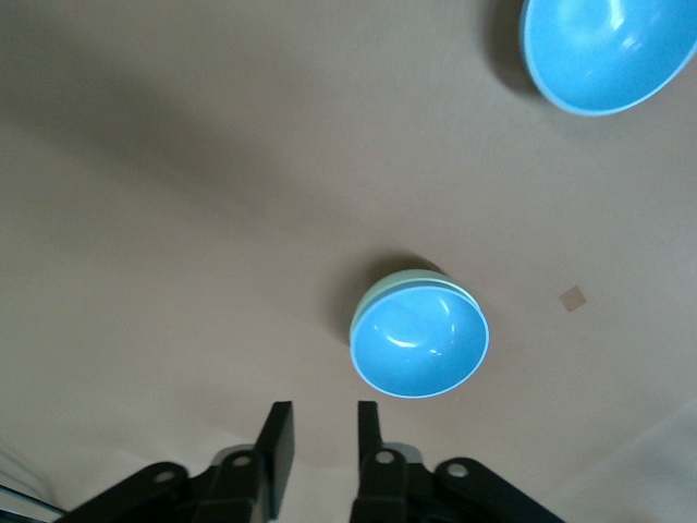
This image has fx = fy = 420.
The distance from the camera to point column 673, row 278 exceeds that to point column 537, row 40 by one hundred forty-nine millimetres.
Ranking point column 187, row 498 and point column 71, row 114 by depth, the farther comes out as point column 71, row 114.
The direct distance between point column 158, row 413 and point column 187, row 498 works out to four hundred ninety-four millimetres.
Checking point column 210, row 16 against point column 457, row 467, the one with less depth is point column 457, row 467.
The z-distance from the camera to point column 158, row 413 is five hundred thirty-eight millimetres.
